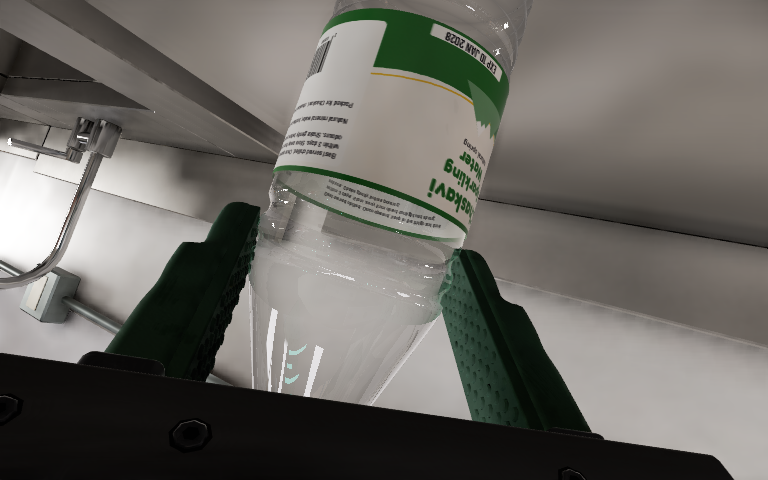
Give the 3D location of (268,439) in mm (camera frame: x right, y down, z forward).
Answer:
(-14, 24, 57)

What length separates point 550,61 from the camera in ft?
0.82

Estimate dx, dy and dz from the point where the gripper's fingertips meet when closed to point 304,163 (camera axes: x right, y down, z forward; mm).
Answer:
(-12, -25, -27)

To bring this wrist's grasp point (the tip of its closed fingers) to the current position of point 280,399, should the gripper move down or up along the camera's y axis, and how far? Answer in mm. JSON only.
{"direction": "down", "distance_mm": 17}

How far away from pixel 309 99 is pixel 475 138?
0.05 meters

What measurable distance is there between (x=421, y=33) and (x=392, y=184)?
4.2cm

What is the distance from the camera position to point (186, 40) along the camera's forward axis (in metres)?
0.37

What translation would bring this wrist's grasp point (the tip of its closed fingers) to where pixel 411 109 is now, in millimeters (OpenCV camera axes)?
(17, -39, -31)

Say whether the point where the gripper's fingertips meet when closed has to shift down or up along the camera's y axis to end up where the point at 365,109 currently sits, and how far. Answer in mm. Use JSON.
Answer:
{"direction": "up", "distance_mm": 39}

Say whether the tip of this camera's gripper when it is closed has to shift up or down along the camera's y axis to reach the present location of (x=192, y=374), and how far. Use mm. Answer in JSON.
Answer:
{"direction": "down", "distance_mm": 20}

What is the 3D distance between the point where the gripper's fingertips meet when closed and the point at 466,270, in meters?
0.04

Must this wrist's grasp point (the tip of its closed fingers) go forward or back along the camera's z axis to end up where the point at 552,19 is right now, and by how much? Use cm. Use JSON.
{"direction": "forward", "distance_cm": 6.5}

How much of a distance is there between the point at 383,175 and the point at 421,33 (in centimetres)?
4.0

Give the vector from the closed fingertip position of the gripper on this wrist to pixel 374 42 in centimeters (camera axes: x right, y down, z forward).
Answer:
(0.7, -5.8, -2.7)

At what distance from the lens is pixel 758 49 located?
0.645 feet

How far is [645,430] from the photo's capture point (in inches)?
17.81

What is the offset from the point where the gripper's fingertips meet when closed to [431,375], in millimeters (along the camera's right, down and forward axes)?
(68, 161, 412)

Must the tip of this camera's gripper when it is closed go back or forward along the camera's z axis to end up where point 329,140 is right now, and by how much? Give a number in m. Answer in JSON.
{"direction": "back", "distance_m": 0.029}

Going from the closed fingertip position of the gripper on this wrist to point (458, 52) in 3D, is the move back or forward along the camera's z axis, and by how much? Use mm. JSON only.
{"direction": "back", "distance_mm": 27}

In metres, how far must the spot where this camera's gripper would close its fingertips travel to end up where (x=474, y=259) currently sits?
0.04
